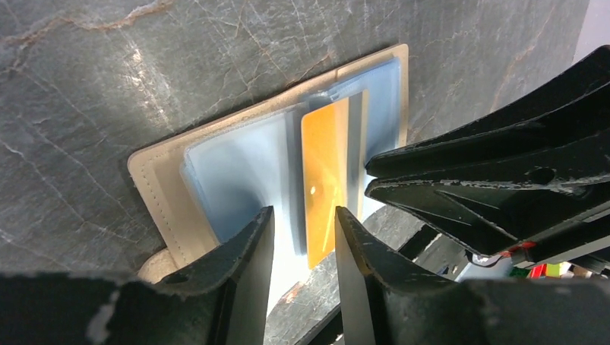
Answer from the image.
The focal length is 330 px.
[request] Find the distance between the spot at pixel (412, 96) and the camera. Use cm.
[reply] 22.2
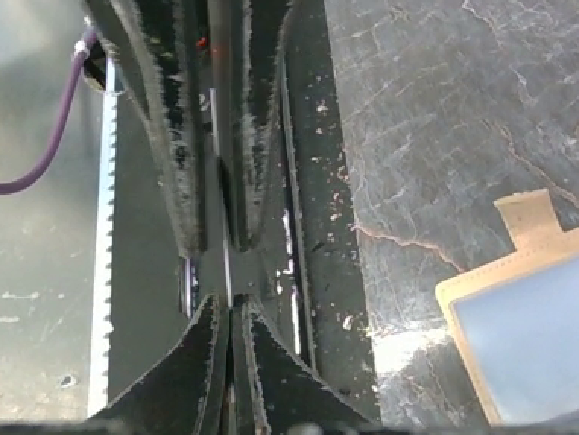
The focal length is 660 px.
[request] Find the distance between the spot at pixel (306, 279) and the camera. Use cm.
[reply] 34.8
